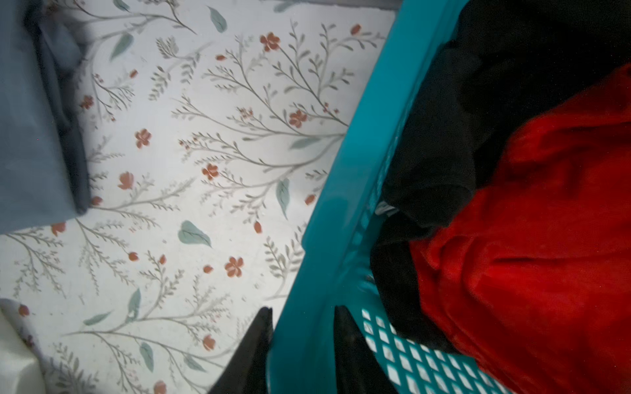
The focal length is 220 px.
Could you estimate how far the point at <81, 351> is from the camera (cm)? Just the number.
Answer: 19.0
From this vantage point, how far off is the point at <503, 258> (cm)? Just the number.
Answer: 10.2
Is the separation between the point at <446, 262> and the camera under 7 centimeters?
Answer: Nope.
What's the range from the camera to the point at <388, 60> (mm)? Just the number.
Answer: 86
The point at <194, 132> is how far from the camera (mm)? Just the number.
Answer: 204
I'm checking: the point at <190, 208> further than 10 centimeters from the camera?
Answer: Yep.
